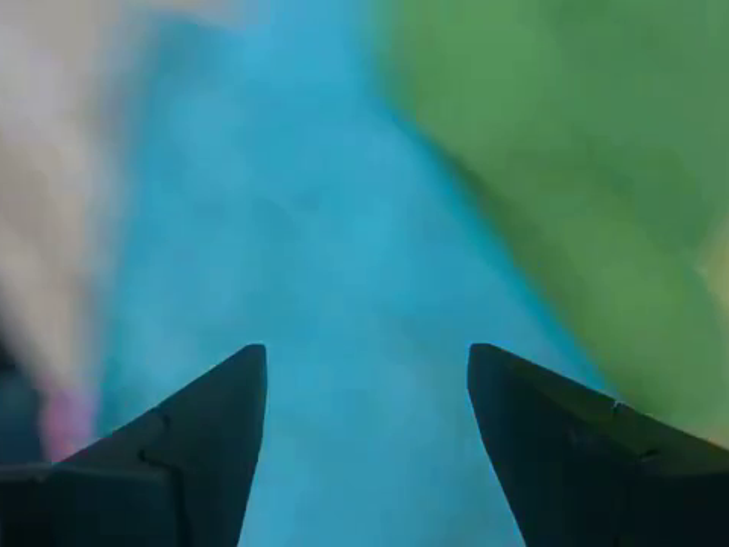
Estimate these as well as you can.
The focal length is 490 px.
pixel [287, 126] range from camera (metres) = 0.19
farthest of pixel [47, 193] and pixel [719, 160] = pixel [47, 193]
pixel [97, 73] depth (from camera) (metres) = 0.26
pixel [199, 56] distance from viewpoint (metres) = 0.21
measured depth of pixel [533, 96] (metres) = 0.15
